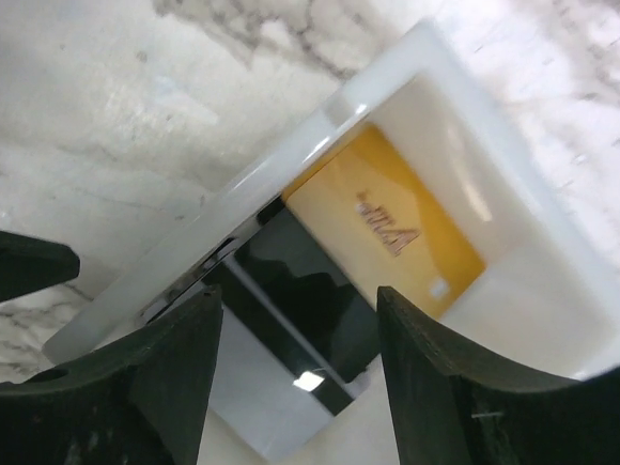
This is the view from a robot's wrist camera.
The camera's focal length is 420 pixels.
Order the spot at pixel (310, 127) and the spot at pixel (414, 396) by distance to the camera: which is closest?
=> the spot at pixel (414, 396)
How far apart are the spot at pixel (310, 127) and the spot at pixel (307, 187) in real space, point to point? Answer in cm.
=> 6.5cm
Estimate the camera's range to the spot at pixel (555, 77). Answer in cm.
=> 19.8cm
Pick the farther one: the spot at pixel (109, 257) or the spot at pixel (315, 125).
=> the spot at pixel (109, 257)
